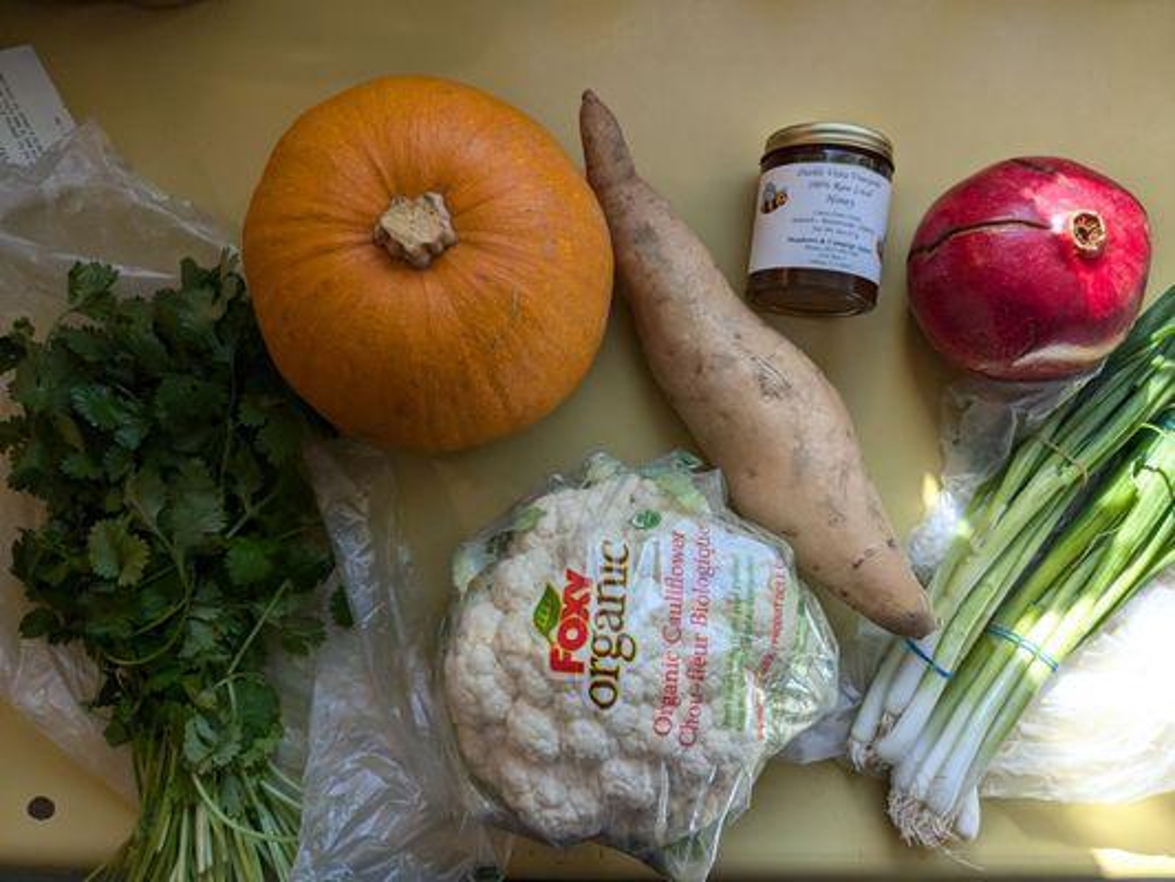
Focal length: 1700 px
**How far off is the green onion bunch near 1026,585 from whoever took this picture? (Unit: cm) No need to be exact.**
81

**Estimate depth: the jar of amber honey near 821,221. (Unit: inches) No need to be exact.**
31

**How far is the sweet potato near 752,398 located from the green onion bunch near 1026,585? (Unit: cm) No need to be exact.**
16

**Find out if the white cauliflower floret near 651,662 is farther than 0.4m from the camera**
yes

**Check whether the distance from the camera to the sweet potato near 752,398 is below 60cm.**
no

